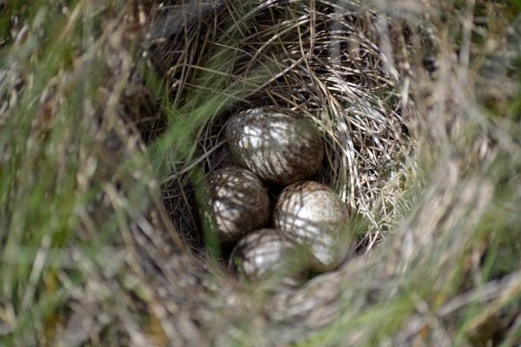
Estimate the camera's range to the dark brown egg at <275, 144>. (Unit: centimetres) Close to 20.9cm.
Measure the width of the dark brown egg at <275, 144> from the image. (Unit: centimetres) My estimate is 1.5cm.
